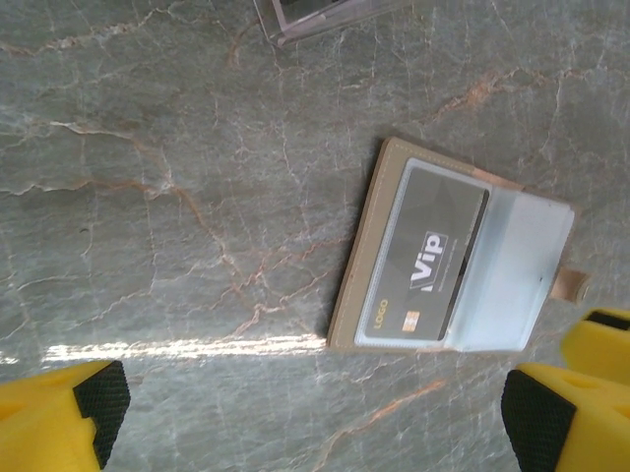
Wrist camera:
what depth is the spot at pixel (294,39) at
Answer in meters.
approx. 0.150 m
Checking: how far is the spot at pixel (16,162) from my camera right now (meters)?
approx. 0.124 m
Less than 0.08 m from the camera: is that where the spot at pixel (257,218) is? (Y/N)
N
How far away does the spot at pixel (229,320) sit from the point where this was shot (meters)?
approx. 0.168 m
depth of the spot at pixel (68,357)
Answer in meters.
approx. 0.145 m
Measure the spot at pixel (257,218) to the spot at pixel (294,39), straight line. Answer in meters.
approx. 0.072 m
